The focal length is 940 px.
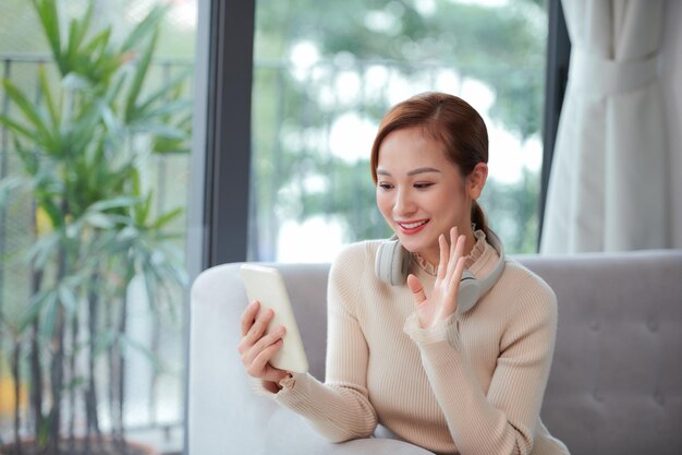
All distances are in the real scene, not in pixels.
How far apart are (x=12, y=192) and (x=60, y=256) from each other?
213mm

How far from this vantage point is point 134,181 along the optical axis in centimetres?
261

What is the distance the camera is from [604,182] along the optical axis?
2807 mm

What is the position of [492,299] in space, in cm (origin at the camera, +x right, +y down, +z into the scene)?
(28, 13, 175)

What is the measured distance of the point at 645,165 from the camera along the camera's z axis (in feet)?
9.17

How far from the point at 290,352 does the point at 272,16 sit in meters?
3.13

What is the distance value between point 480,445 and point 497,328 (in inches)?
9.0

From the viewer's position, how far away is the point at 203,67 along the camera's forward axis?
2.57 meters

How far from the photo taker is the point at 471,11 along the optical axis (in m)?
5.16

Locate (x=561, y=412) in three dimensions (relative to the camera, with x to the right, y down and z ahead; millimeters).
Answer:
(534, 449, 2281)

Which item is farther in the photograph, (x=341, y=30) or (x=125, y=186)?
(x=341, y=30)

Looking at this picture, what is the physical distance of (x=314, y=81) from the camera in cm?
402

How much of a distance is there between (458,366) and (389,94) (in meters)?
2.69

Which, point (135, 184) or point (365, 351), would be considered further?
point (135, 184)

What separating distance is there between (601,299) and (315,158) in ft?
6.22

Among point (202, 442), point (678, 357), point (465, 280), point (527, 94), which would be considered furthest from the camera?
point (527, 94)

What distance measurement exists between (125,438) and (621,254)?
1.48m

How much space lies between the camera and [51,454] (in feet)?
8.50

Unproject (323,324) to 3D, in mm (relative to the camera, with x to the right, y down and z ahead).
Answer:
(-40, 218, 2117)

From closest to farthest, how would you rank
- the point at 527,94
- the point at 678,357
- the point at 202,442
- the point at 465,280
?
the point at 465,280 → the point at 202,442 → the point at 678,357 → the point at 527,94

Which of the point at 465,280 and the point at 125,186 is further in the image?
the point at 125,186

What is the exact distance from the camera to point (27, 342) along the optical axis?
99.7 inches

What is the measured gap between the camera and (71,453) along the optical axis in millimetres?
2617
